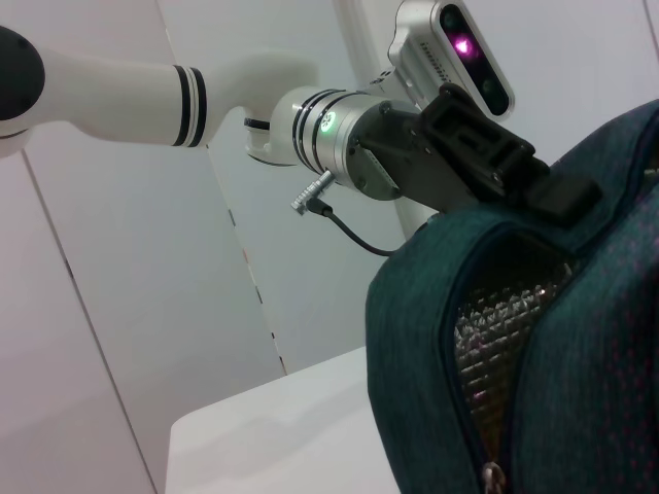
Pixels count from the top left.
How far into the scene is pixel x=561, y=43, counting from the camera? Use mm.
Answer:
645
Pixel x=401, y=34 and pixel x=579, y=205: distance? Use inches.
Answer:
7.7
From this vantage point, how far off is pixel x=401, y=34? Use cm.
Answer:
36.6
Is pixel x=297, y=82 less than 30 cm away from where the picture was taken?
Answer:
No
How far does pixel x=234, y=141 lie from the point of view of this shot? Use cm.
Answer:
117.0
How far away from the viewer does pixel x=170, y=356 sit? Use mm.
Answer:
1261
